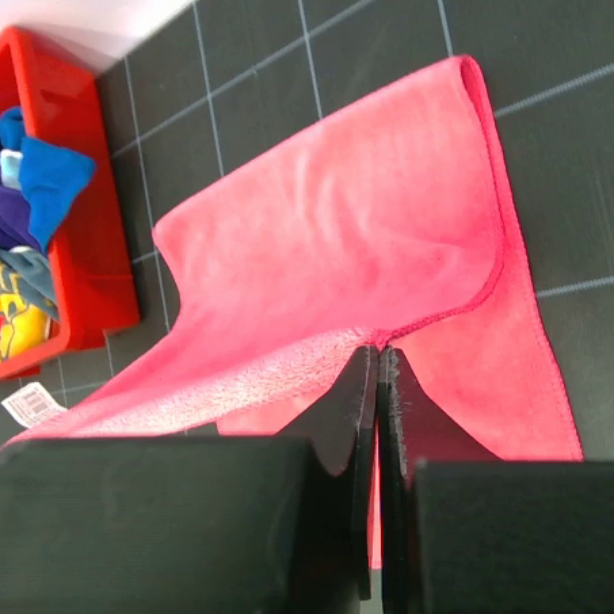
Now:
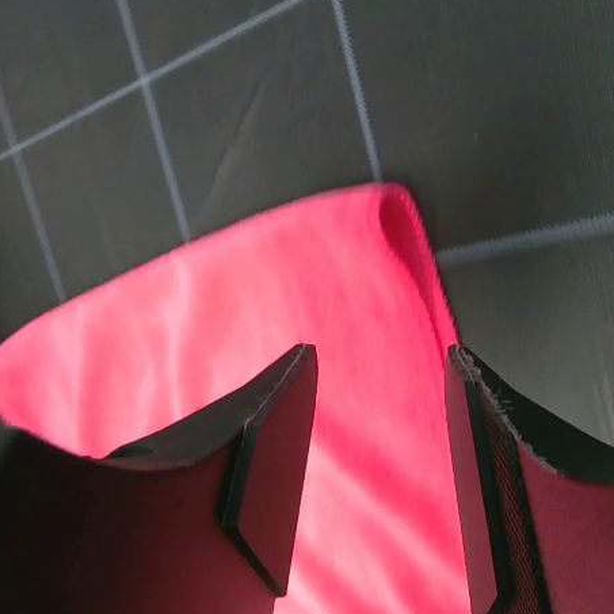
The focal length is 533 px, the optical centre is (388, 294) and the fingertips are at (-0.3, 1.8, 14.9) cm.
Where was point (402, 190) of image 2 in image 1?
[473, 59]
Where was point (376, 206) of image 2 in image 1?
[457, 66]
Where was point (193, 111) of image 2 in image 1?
[337, 49]
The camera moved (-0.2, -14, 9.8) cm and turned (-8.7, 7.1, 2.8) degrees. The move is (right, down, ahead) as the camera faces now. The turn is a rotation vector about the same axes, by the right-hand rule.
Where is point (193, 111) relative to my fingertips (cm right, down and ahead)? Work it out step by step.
In image 1: (337, 49)
Lens distortion: small
With the camera's turn undone = (337, 49) rotated by (8.7, -7.1, -2.8) degrees = (246, -60)
Disparity in y = -60 - 111 = -171 px
Pixels from centre = -60 - 294 = -354 px
Depth = (focal length · move down - pixels from centre · move ahead) / disparity = (533 · (-14) - (-354) · 9.8) / (-171) = (-7462 - (-3469.2)) / (-171) = -3992.8 / (-171) = 23.3 cm
Right of the camera = (x - centre x) · depth / focal length = (193 - 388) · 23.3 / 533 = -8.5 cm
Down from the camera = (y - centre y) · depth / focal length = (111 - 294) · 23.3 / 533 = -8.0 cm
Offset = (right, down, depth) - fingertips = (-8.5, -8.0, 23.3) - (-0.3, 1.8, 14.9) = (-8.2, -9.8, 8.4) cm
Between the fingers? no
